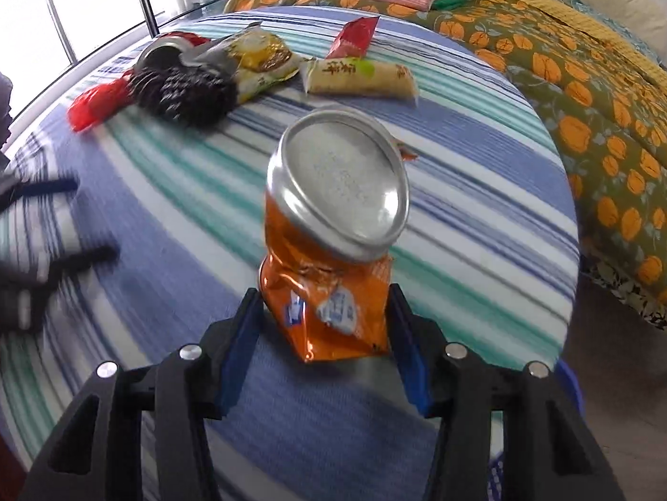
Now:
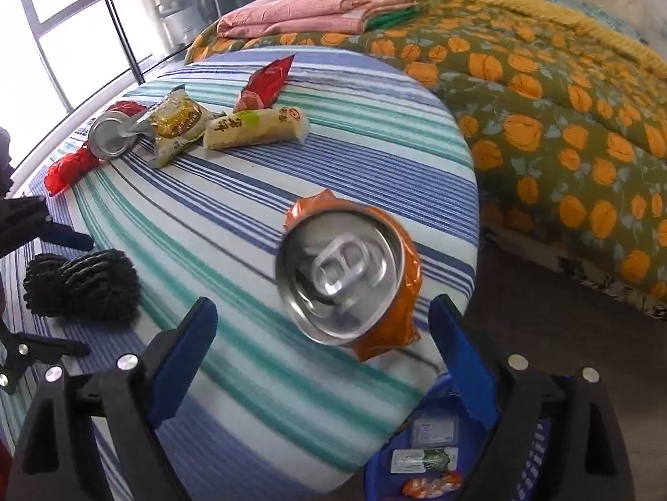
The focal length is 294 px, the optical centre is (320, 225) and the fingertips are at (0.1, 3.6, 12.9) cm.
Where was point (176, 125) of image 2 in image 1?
[263, 60]
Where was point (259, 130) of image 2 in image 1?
[370, 81]
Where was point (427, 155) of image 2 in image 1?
[529, 140]
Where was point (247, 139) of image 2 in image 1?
[355, 89]
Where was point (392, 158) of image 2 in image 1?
[503, 136]
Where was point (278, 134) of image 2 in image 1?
[387, 89]
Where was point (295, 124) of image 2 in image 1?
[410, 83]
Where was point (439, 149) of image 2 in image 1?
[536, 136]
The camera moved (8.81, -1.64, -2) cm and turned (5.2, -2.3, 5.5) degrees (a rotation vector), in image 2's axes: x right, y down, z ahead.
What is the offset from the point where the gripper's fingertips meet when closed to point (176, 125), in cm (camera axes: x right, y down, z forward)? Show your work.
In image 1: (263, 60)
Lens distortion: too large to triangulate
Depth ~ 24.7 cm
Right of the camera ~ -13.9 cm
Down from the camera ~ -9.7 cm
From the fingertips = (right, down, depth) - fingertips = (-13.9, -9.7, 24.7) - (0.1, 3.6, 12.9) = (-14.0, -13.3, 11.8) cm
Is that point where the fingertips would close? no
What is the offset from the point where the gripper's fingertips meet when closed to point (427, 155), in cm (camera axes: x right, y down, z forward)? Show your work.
In image 1: (529, 140)
Lens distortion: too large to triangulate
Depth ~ 20.6 cm
Right of the camera ~ 8.1 cm
Down from the camera ~ -5.3 cm
From the fingertips = (right, down, depth) - fingertips = (8.1, -5.3, 20.6) - (0.1, 3.6, 12.9) = (8.0, -8.9, 7.7) cm
Is that point where the fingertips would close? no
